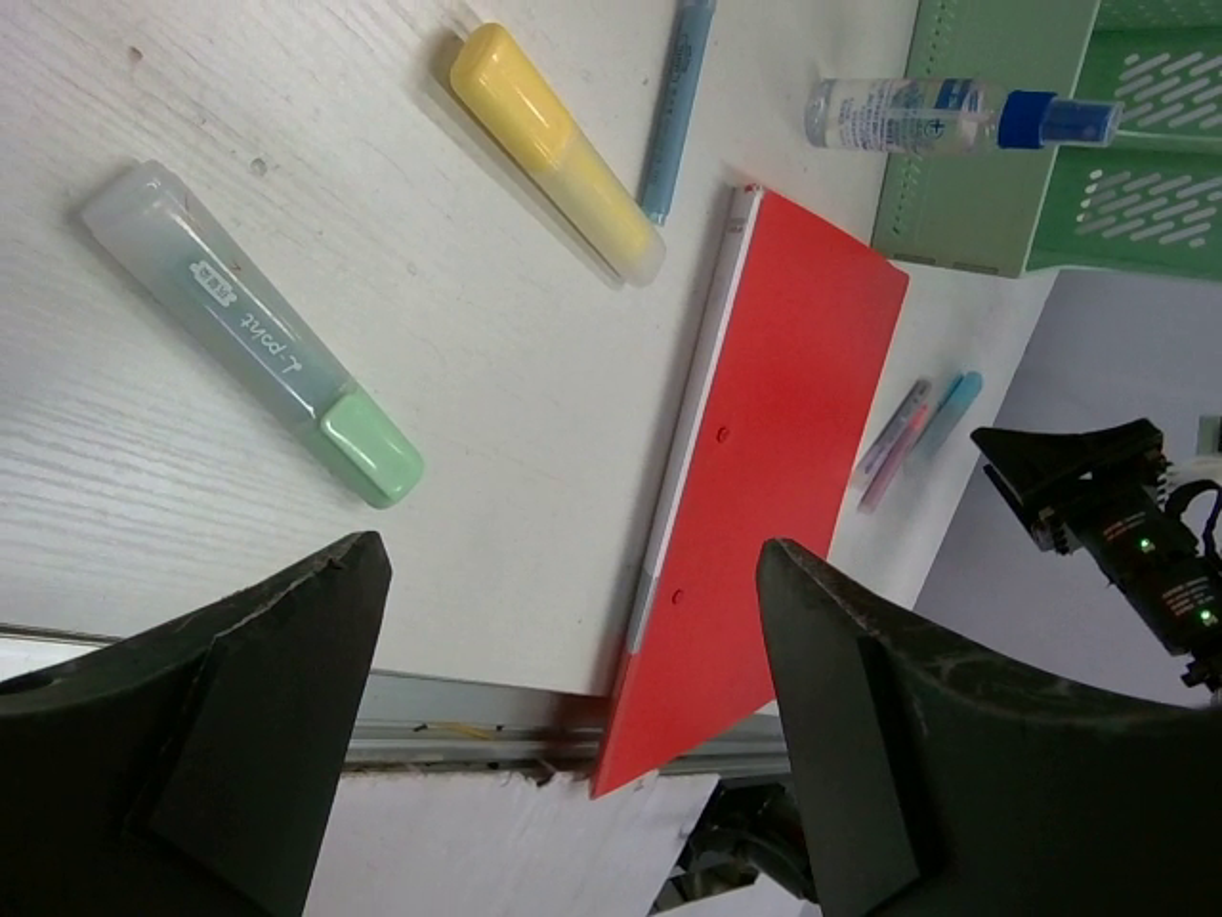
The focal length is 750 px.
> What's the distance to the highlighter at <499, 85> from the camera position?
8.6 inches.
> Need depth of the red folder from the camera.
Looks like 15.5 inches.
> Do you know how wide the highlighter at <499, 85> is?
About 0.9 inches across.
